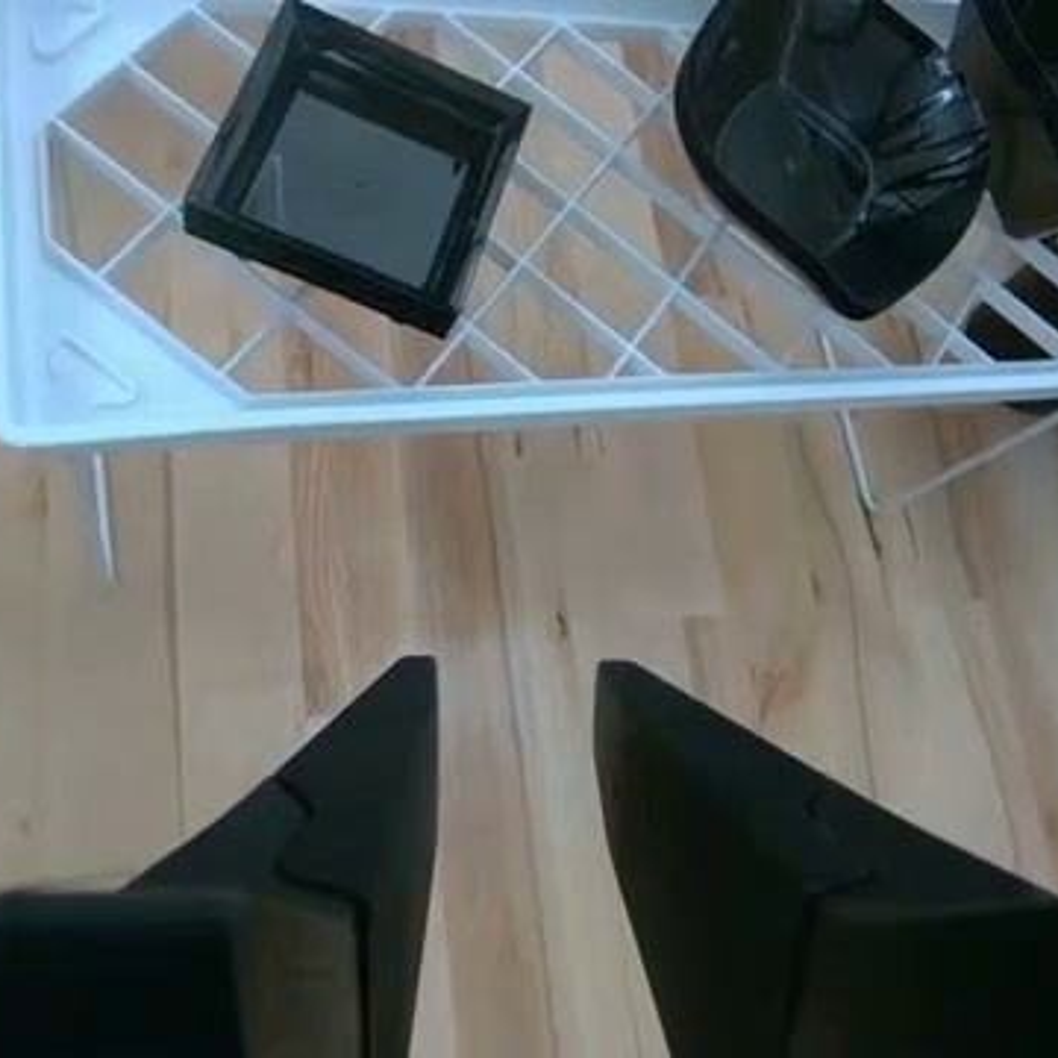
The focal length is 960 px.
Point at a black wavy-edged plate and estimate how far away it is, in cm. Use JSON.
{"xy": [833, 148], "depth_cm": 22.8}
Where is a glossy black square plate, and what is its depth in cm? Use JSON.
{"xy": [357, 160], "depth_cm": 21.7}
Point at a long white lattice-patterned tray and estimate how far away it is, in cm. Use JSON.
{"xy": [74, 386], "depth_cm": 21.2}
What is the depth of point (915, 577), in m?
0.420
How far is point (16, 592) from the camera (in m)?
0.334
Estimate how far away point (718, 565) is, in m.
0.400
